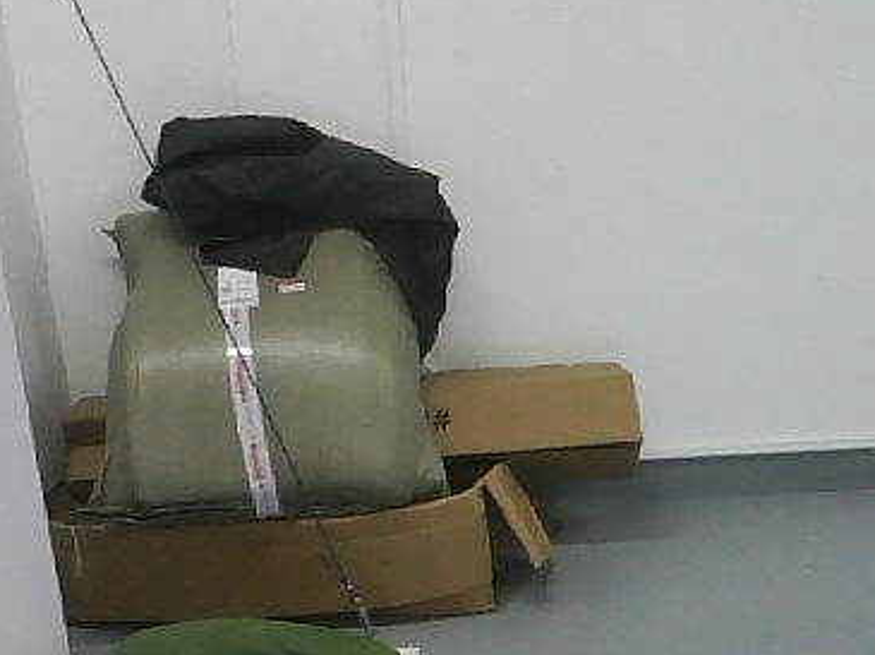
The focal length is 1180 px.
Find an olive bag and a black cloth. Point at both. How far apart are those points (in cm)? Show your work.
Olive bag: pixel (272, 363), depth ~ 208.9 cm
Black cloth: pixel (303, 171), depth ~ 222.8 cm
Offset in the image plane ~ 37.6 cm
Depth offset = 222.8 - 208.9 = 13.9 cm
Straight-line distance = sqrt(offset in the image plane**2 + depth offset**2) = sqrt(37.6**2 + 13.9**2) = 40.1 cm
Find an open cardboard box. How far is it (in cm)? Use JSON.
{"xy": [286, 569], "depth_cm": 215.6}
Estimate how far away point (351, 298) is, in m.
2.186
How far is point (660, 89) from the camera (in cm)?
245.3
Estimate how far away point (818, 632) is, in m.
2.106
